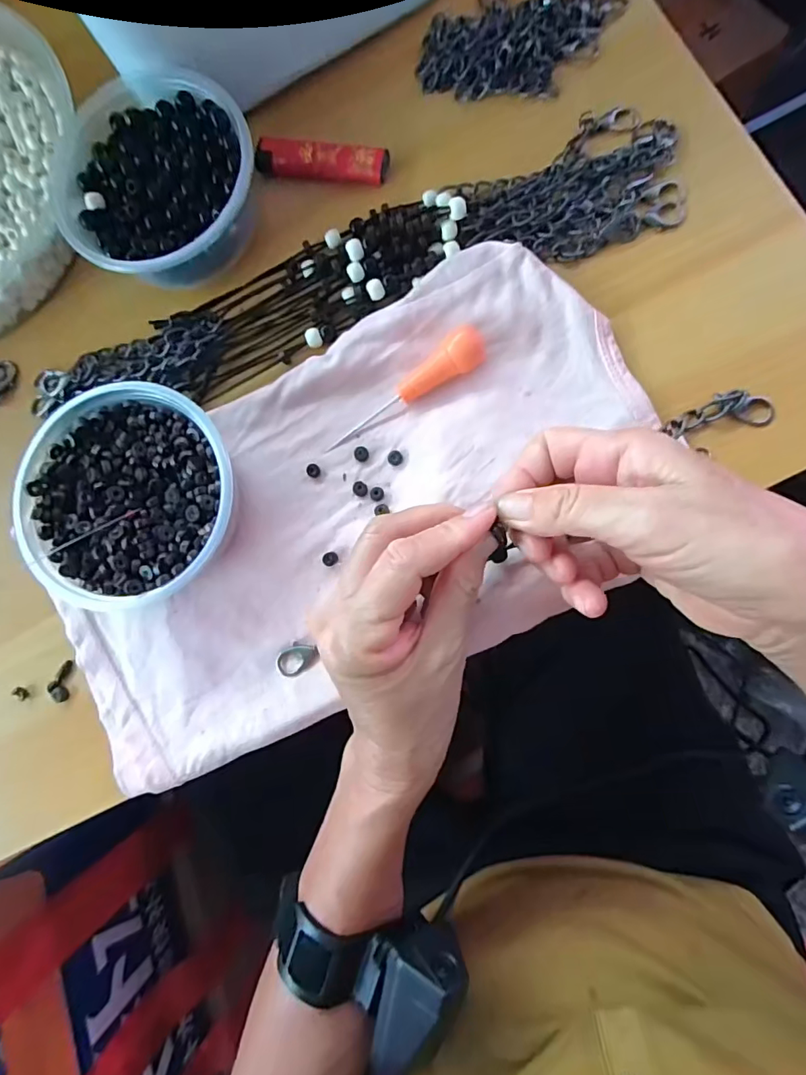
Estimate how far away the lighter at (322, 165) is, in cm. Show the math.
Endpoints: (255, 156), (388, 168)
True size ≈ 7.9 cm
Size in the image = √((388 - 255)² + (168 - 156)²) = 134 px
Focal length ≈ 500 px
Distance = focal length · true size / size in the image = 500 · 7.9 / 134 = 29.5 cm
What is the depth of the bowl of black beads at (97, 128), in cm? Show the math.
Endpoints: (162, 71), (162, 287)
True size ≈ 12.2 cm
Size in the image = 287 - 71 = 216 px
Distance = focal length · true size / size in the image = 500 · 12.2 / 216 = 28.2 cm
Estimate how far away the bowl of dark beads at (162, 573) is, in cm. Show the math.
Endpoints: (121, 382), (121, 609)
True size ≈ 11.9 cm
Size in the image = 609 - 382 = 227 px
Distance = focal length · true size / size in the image = 500 · 11.9 / 227 = 26.2 cm
